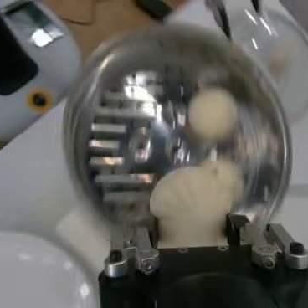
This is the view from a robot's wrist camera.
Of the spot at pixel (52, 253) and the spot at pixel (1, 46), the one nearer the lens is the spot at pixel (52, 253).
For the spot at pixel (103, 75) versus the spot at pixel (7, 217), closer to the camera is the spot at pixel (103, 75).
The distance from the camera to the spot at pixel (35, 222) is 481 mm.
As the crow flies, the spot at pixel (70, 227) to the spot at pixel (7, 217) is 101 mm.
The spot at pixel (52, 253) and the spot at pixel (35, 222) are 61 mm apart.
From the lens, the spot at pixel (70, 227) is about 497 mm away.
